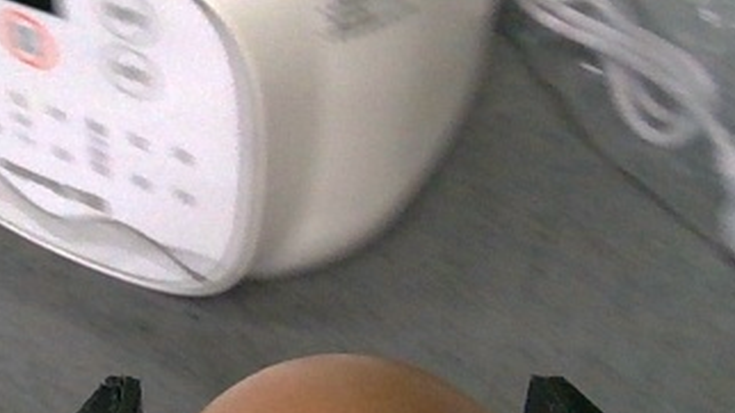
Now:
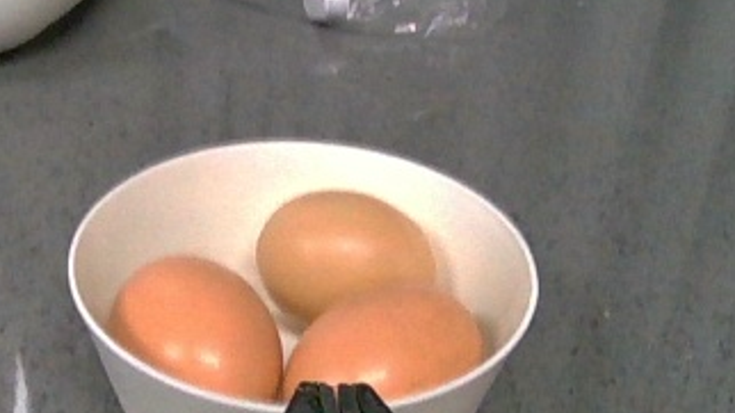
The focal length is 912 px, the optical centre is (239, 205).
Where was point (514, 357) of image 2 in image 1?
out of view
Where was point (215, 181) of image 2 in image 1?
out of view
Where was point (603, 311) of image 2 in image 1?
out of view
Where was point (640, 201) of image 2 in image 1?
out of view
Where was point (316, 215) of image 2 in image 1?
out of view
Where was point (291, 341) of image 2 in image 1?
out of view
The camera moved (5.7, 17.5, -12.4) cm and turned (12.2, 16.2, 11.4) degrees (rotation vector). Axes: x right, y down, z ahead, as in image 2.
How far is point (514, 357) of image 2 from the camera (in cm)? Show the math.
Same point in image 1: out of view, so can't triangulate
Depth by eye ~ 27.1 cm
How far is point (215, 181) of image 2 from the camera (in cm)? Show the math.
Same point in image 1: out of view, so can't triangulate
Depth by eye ~ 27.7 cm
